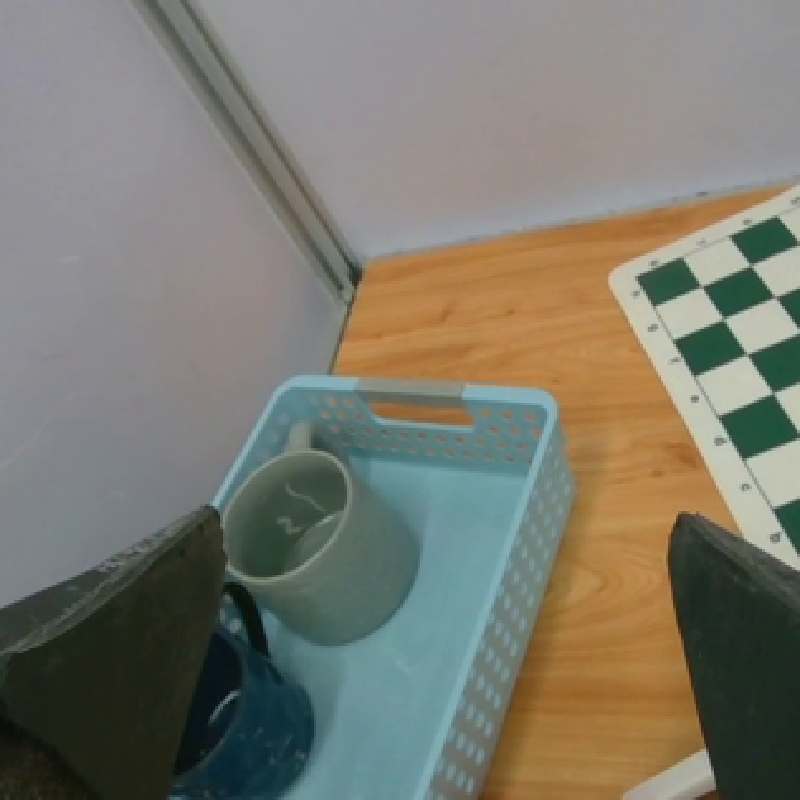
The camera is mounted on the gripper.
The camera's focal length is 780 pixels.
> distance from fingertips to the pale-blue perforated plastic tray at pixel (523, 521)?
26.2cm away.
